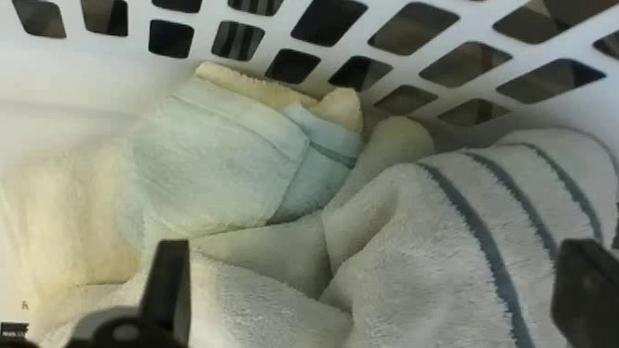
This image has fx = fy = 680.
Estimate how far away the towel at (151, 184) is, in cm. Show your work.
Physical size: about 20.8 cm
Edge pixels: (13, 246), (356, 94)
Apparent size = sqrt((356 - 13)^2 + (246 - 94)^2) = 375 px
Distance = focal length * physical size / apparent size = 680 * 20.8 / 375 = 37.7 cm
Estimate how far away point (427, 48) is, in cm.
30.5
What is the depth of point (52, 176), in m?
0.38
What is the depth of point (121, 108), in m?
0.40
